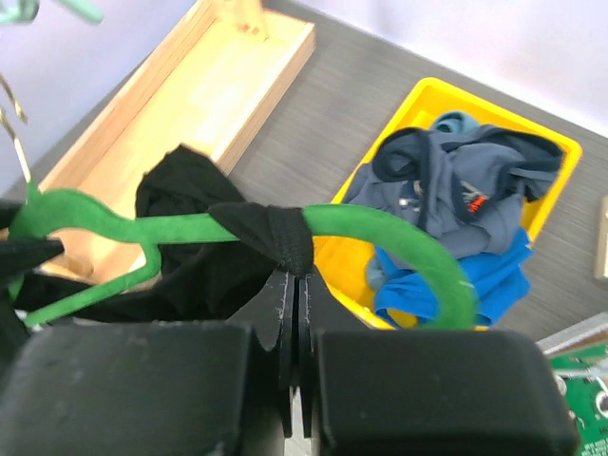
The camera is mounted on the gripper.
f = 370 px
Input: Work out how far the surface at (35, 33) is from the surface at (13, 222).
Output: ~524 millimeters
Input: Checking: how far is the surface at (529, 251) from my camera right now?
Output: ~441 millimeters
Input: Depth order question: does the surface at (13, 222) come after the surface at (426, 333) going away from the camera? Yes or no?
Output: yes
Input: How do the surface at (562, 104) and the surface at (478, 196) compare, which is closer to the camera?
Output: the surface at (478, 196)
